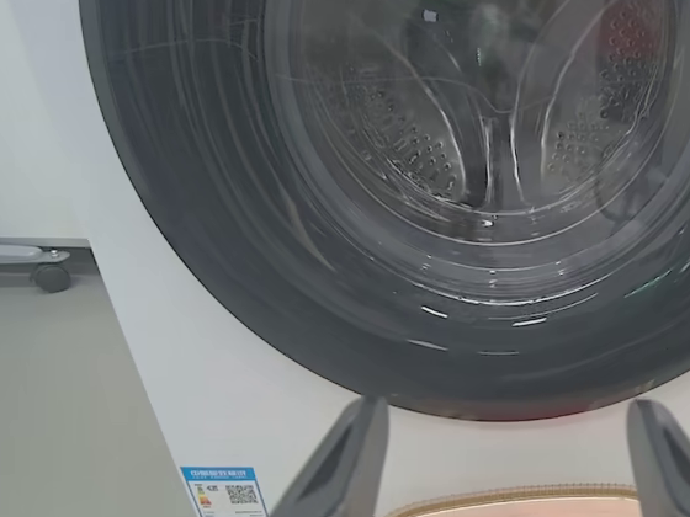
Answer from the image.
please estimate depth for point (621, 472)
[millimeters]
Maybe 492 millimeters.

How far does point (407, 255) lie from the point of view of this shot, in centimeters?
It's roughly 46.4 centimeters from the lens.

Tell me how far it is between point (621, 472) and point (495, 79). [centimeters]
About 35.6 centimeters.

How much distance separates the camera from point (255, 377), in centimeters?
Point (255, 377) sits about 51.4 centimeters away.

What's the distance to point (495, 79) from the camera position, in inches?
Estimated at 16.3 inches.

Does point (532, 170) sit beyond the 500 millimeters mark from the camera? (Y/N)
N

